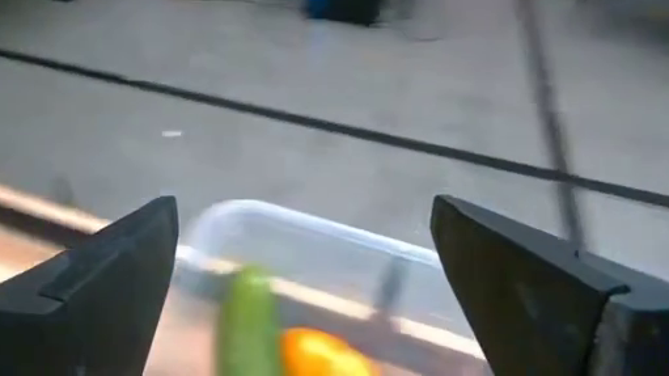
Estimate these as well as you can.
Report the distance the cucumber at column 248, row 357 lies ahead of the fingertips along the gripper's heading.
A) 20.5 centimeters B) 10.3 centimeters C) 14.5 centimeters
B
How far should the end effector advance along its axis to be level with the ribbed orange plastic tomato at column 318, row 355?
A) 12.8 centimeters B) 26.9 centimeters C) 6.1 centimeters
A
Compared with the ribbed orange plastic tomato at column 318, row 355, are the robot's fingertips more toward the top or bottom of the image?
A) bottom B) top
B
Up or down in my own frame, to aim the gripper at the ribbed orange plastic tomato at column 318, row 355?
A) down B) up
A
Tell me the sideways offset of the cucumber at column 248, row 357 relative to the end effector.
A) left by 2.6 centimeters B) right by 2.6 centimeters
A
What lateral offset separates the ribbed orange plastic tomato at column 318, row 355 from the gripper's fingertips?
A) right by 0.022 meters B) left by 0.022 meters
A
